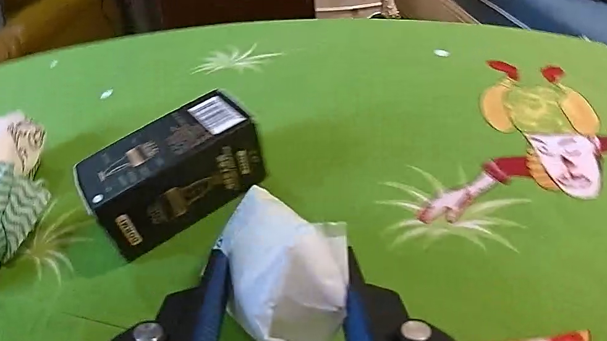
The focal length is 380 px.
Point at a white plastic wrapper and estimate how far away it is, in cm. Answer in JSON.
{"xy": [288, 264], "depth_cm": 10.0}
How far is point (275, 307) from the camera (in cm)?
9.9
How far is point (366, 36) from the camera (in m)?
0.306
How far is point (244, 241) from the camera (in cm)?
11.8
